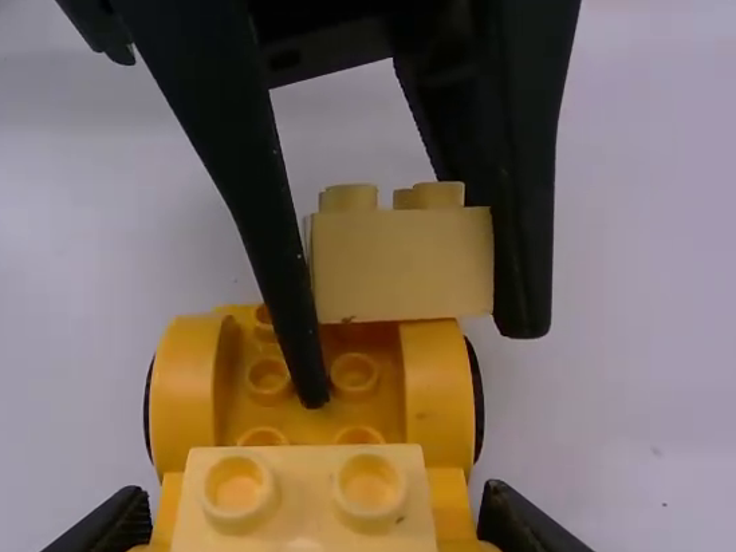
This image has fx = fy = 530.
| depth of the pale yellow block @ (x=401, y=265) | 9.1 cm |
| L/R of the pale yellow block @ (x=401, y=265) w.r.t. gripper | right |
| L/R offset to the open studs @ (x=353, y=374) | right: 0.8 cm |
